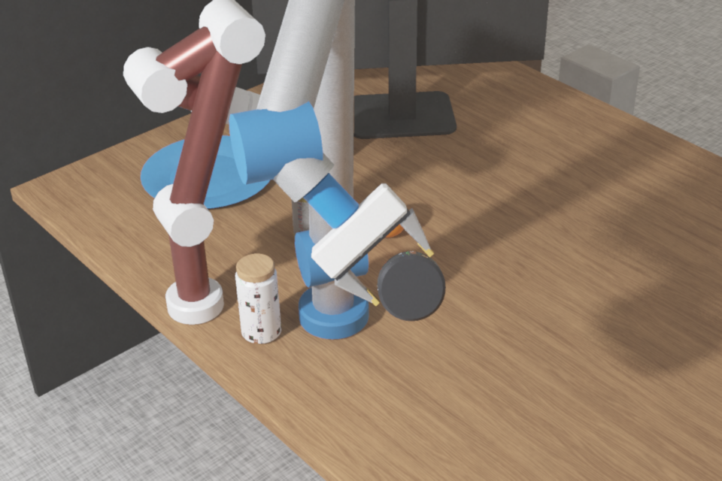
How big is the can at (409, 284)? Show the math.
Real size ~ 8.7 cm
Edge pixels: (386, 261), (435, 310)
Apparent size = sqrt((435 - 386)**2 + (310 - 261)**2) = 69 px
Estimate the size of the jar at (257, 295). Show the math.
Real size ~ 14.9 cm
Edge pixels: (253, 254), (263, 343)
Apparent size = sqrt((263 - 253)**2 + (343 - 254)**2) = 90 px
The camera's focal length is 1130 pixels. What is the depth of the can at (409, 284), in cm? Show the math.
Distance from the camera = focal length * real size / apparent size = 1130 * 8.7 / 69 = 142.5 cm
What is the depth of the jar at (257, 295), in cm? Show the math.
Distance from the camera = focal length * real size / apparent size = 1130 * 14.9 / 90 = 187.1 cm
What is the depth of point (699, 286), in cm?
193.5
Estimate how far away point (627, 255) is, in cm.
200.9
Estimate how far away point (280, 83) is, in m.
1.39
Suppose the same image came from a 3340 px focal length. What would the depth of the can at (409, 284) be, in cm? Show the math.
Distance from the camera = focal length * real size / apparent size = 3340 * 8.7 / 69 = 421.1 cm
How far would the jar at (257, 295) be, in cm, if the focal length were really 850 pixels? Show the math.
Distance from the camera = focal length * real size / apparent size = 850 * 14.9 / 90 = 140.7 cm
